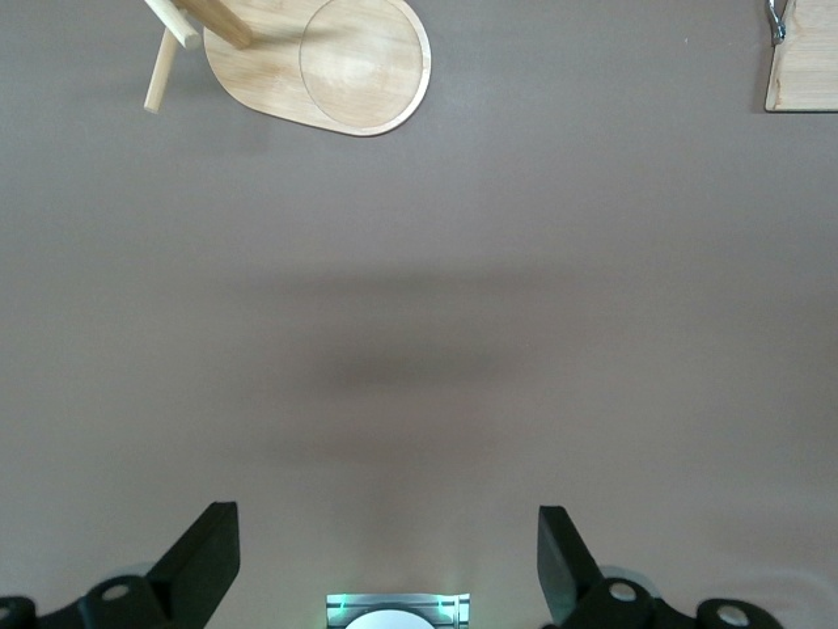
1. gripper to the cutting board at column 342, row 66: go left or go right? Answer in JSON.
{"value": "left"}
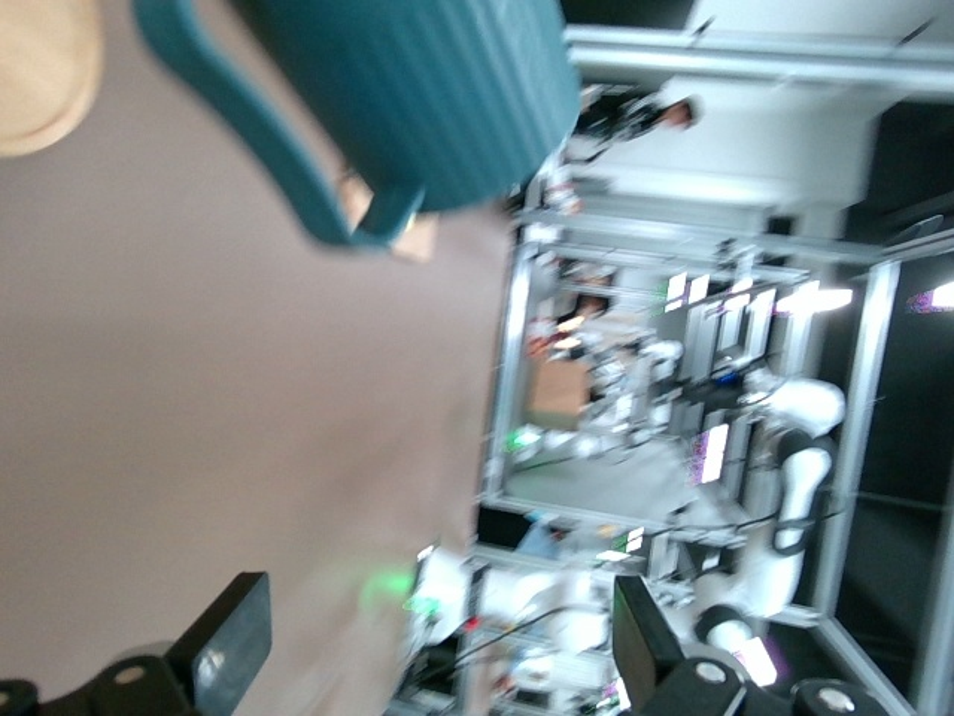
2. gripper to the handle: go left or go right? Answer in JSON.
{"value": "left"}
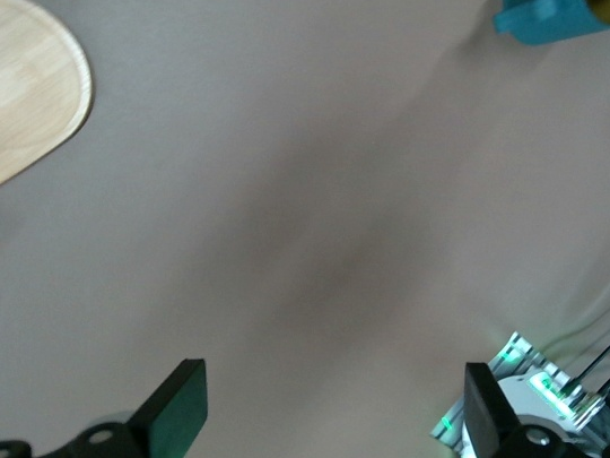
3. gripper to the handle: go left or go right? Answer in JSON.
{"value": "right"}
